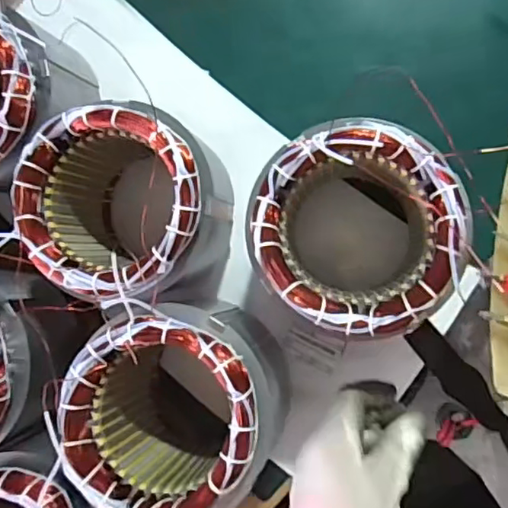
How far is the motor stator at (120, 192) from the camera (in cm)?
48.0
